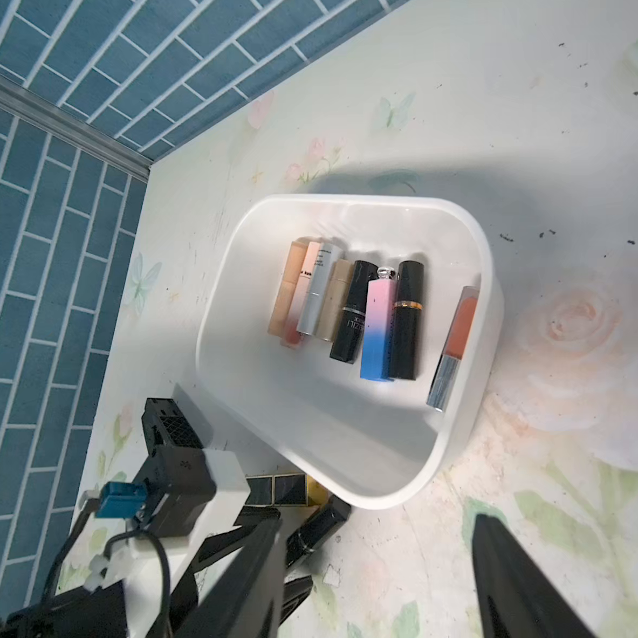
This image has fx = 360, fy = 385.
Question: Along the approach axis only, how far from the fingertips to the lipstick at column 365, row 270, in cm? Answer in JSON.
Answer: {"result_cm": 21.8}

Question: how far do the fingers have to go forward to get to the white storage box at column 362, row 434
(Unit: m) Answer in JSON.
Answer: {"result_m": 0.156}

